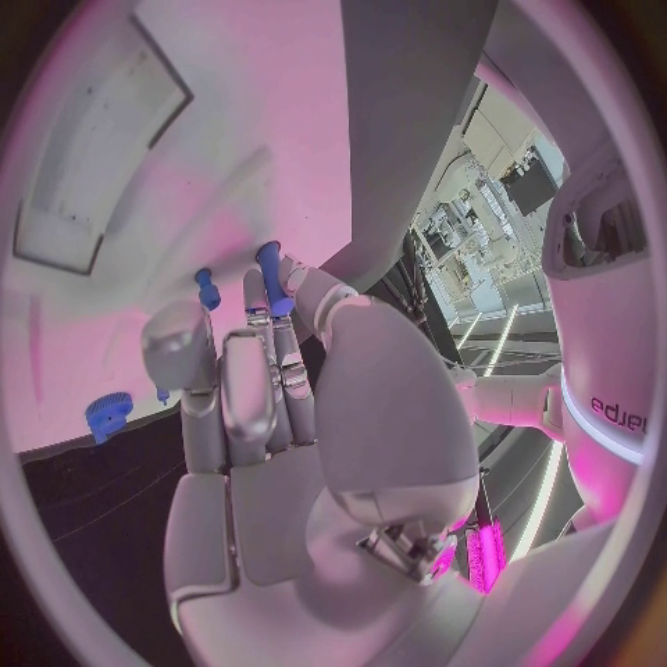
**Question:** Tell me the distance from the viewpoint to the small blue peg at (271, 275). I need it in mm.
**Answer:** 125 millimetres

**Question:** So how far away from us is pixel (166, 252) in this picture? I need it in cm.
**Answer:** 7 centimetres

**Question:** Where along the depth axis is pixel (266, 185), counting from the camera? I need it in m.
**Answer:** 0.09 metres

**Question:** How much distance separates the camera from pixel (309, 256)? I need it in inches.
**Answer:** 8 inches

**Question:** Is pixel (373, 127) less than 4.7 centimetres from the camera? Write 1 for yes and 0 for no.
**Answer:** 0

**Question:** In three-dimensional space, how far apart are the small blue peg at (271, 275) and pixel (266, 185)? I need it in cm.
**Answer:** 5 centimetres

